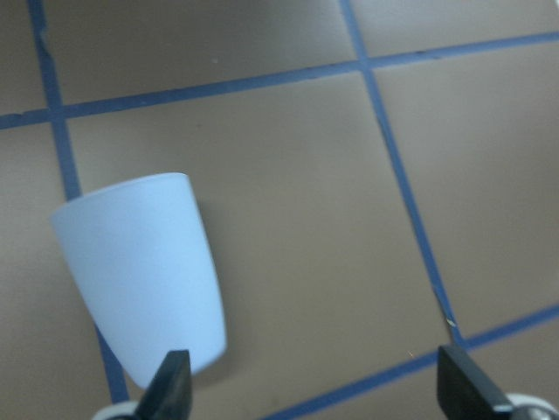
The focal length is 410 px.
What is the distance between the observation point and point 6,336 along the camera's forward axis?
0.789 feet

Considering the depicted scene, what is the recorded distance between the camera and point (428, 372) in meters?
0.304

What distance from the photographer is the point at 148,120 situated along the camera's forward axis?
288 mm

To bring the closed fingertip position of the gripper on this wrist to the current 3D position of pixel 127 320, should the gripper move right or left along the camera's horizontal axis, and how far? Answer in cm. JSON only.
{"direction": "left", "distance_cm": 9.6}

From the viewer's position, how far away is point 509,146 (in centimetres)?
36.6

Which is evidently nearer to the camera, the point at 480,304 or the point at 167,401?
the point at 167,401

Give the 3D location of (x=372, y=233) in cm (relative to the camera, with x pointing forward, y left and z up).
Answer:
(31.5, -7.1, -1.7)

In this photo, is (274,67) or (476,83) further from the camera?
(476,83)

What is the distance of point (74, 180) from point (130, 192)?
0.077m

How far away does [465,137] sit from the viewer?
0.356m

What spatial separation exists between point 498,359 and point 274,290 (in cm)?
19.0

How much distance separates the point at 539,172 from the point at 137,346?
0.364 m

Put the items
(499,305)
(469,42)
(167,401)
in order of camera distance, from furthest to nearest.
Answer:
(469,42) > (499,305) > (167,401)

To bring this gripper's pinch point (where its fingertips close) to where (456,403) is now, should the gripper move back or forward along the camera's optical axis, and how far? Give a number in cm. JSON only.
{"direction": "back", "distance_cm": 3.0}

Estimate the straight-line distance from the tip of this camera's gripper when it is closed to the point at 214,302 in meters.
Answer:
0.100

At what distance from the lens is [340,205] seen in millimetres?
313

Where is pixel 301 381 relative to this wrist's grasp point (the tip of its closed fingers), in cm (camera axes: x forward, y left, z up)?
(11.9, -0.2, -5.9)

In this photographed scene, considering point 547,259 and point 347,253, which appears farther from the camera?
point 547,259

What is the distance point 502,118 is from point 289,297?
0.849 feet

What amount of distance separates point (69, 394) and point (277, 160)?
0.204m

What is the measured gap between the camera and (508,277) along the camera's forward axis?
338 mm

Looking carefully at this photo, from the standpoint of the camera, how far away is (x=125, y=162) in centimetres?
27.8

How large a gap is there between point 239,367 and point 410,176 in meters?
0.199

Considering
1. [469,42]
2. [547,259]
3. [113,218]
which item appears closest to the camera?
[113,218]

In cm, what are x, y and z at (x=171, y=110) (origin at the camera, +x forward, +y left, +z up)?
(29.4, 7.9, 7.3)

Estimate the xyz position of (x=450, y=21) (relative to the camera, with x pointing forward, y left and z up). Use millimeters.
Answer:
(378, -159, 178)

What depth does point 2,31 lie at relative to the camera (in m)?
0.275
